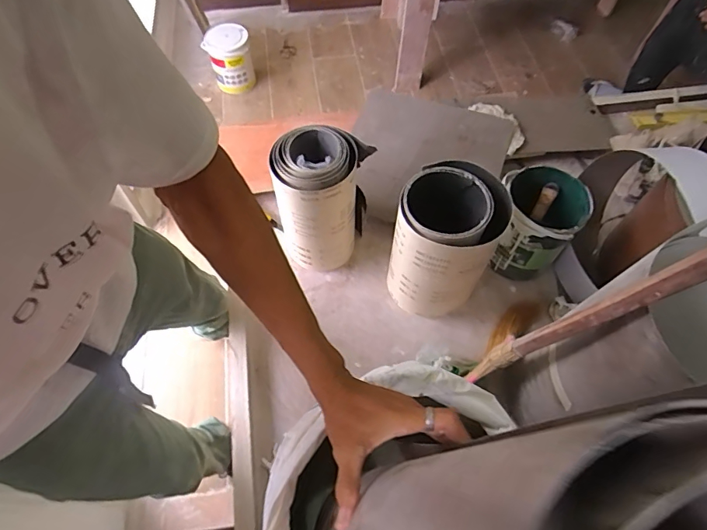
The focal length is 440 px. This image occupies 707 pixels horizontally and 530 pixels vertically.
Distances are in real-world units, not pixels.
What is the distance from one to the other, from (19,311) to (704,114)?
189.0cm

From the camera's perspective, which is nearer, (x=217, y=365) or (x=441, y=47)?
(x=217, y=365)

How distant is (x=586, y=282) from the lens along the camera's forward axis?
1.028 meters

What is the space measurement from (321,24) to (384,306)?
73.00 inches

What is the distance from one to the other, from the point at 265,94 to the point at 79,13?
1839 millimetres

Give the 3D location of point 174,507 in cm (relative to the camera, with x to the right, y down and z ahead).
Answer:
(-46.6, 63.1, 115.1)

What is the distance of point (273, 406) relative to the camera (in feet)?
3.028

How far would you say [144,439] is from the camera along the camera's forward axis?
0.659 meters

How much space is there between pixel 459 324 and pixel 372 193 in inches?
15.48

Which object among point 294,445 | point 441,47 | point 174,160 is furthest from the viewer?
point 441,47

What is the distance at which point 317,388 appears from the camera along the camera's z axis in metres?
0.431

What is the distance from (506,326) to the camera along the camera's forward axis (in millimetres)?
1013

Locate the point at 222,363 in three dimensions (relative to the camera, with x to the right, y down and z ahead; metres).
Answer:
(-0.399, 0.299, 1.348)

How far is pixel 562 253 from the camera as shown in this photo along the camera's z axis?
106.8 cm

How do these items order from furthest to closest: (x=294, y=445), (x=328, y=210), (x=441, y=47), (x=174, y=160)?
(x=441, y=47) > (x=328, y=210) > (x=294, y=445) > (x=174, y=160)

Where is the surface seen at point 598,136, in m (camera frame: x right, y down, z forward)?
(0.729, -0.382, 1.316)

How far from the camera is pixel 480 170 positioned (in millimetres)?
864

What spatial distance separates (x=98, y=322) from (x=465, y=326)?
0.772 metres

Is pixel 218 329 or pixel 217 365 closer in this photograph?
pixel 218 329

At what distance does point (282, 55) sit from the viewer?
2140 mm

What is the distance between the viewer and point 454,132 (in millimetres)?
1220

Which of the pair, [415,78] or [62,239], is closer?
[62,239]

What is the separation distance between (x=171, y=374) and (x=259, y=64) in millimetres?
1483
